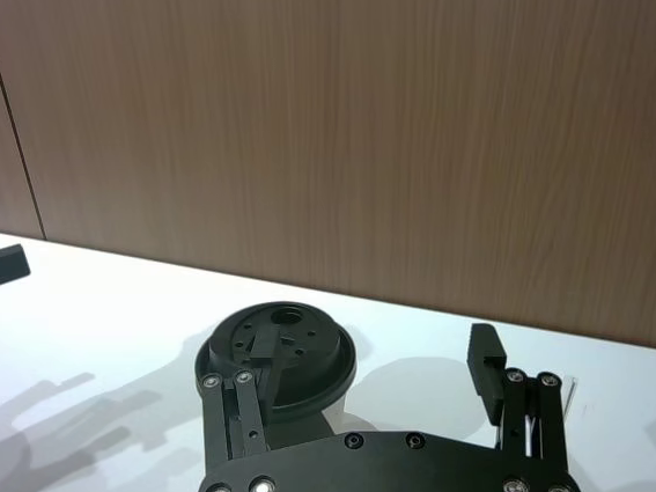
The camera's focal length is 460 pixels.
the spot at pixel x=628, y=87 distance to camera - 330 mm
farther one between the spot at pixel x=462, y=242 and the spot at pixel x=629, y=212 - The spot at pixel x=462, y=242
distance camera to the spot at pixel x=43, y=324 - 460 mm
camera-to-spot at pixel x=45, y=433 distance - 333 mm
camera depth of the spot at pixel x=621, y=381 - 365 mm
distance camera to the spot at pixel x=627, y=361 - 387 mm
